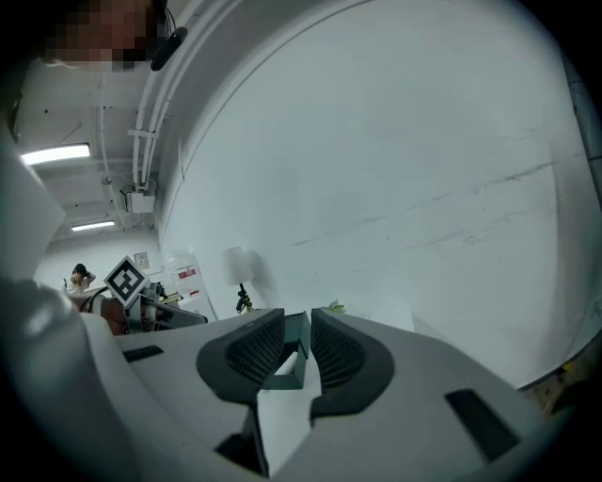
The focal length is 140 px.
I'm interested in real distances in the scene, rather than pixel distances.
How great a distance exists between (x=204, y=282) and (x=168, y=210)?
184.4cm

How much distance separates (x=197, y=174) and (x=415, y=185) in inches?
60.17

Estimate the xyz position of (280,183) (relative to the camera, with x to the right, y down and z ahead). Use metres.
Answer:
(-0.078, -0.223, 0.560)

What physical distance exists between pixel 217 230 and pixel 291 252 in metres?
0.65

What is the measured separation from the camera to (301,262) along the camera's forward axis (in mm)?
555

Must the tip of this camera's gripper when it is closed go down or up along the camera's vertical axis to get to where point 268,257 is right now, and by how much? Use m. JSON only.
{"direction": "down", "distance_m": 0.042}

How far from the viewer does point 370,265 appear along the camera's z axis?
1.353 ft

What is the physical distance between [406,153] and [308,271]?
0.51 m

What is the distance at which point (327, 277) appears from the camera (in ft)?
1.64

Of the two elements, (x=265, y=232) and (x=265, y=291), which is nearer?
(x=265, y=232)

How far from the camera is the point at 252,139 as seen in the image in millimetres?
624

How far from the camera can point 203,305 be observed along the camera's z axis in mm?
1207

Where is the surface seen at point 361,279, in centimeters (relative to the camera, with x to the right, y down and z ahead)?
(20.2, 13.7, 43.3)

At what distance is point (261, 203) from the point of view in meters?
0.63

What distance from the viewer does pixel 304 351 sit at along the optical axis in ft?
1.02

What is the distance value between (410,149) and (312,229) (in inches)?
15.79

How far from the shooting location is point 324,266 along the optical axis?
1.652 feet

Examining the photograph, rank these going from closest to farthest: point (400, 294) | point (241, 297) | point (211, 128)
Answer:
1. point (400, 294)
2. point (241, 297)
3. point (211, 128)

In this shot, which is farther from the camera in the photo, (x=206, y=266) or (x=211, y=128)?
(x=206, y=266)

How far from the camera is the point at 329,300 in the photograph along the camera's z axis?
1.665ft

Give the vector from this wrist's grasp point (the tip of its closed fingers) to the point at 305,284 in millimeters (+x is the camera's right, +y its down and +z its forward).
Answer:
(29, 141, 454)

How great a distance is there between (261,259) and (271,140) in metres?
0.56

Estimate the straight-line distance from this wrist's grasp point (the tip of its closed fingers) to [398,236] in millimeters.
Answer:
386

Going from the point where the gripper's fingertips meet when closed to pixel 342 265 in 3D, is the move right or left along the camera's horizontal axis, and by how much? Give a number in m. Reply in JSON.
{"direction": "right", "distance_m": 0.152}

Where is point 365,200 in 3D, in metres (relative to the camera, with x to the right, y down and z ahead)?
(0.197, -0.109, 0.397)

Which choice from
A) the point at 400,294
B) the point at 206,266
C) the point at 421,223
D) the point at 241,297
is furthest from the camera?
the point at 206,266

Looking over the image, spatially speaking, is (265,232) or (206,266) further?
(206,266)
